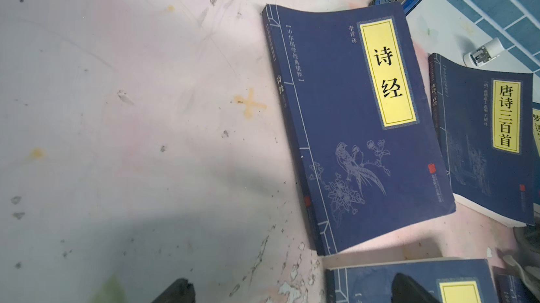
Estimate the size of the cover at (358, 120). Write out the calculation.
Physical span ≈ 18.2 cm
Opposite edges: (330, 12), (387, 232)
Apparent span = sqrt((387 - 330)^2 + (232 - 12)^2) = 227 px
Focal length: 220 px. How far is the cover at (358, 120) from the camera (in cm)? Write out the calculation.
Distance = focal length * physical span / apparent span = 220 * 18.2 / 227 = 17.6 cm
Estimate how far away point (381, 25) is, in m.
0.198
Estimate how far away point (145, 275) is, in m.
0.107
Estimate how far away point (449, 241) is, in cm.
20.9
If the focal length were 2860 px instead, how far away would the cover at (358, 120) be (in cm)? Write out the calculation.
Distance = focal length * physical span / apparent span = 2860 * 18.2 / 227 = 229.3 cm
